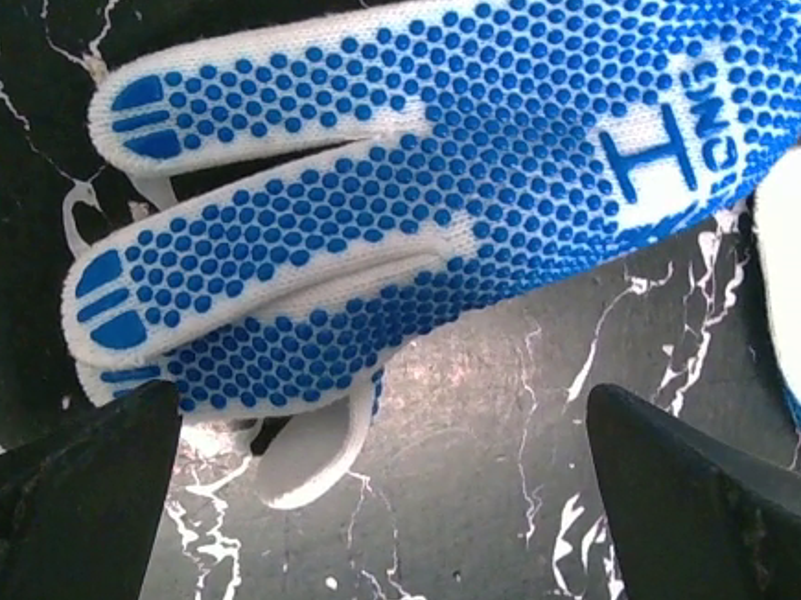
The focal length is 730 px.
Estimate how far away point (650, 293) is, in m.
0.212
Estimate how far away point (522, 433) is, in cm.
20.7
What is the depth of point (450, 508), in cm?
20.4
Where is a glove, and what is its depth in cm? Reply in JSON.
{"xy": [529, 127], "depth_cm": 14.1}
